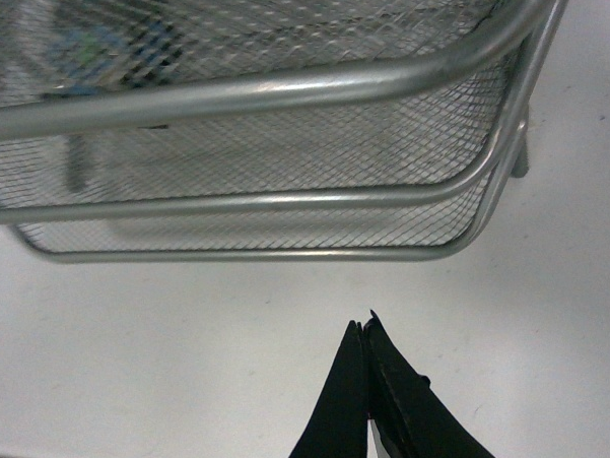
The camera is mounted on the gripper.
The surface at (558, 194) is it farther from camera than the surface at (155, 108)? Yes
Of the two, the surface at (574, 320) and the surface at (201, 395), which one is farther back? I'd go with the surface at (201, 395).
Say the depth of the surface at (569, 381). Roughly is fine. The camera is 181 mm from the surface at (569, 381).
